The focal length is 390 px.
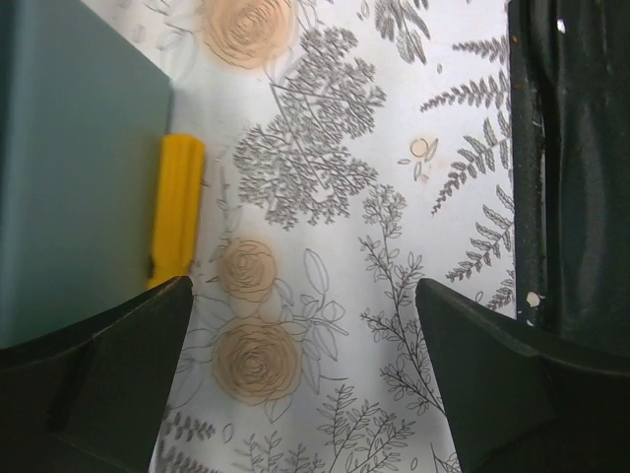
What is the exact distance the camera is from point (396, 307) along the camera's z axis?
0.165 metres

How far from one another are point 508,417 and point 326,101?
5.11 inches

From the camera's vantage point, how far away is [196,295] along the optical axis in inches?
6.69

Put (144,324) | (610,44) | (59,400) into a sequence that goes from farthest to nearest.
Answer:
(610,44) → (144,324) → (59,400)

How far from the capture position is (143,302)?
113 millimetres

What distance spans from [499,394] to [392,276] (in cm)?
8.1

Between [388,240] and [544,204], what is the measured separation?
0.225 ft

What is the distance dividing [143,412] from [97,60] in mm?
101

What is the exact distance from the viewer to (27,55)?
0.086 metres

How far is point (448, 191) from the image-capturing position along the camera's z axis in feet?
0.529

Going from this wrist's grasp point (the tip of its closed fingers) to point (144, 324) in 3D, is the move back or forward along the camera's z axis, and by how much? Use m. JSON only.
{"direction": "back", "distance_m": 0.042}

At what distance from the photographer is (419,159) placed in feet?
0.529

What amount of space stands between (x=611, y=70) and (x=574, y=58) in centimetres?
1.6

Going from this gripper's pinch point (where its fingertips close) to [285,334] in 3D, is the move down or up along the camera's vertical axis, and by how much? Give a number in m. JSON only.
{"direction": "down", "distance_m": 0.023}

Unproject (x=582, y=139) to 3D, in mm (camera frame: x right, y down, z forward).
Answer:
(115, -42, 160)

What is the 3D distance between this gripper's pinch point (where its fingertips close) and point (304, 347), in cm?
3.5

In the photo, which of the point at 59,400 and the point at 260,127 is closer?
the point at 59,400

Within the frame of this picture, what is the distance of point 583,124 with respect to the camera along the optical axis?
0.159m

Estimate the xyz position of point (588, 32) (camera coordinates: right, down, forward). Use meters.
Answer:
(0.115, -0.085, 0.157)

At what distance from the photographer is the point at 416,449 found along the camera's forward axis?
0.553ft

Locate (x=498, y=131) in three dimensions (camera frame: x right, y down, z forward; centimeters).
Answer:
(7.9, -4.5, 15.9)

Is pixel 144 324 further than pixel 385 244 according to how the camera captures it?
No

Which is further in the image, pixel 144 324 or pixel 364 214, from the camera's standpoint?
pixel 364 214

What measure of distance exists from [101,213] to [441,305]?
0.111 meters

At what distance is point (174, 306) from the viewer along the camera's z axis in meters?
0.132

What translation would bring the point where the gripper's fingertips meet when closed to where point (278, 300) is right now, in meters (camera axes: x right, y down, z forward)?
(-0.011, 0.008, 0.019)

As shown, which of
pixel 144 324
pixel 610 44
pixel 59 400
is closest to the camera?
pixel 59 400
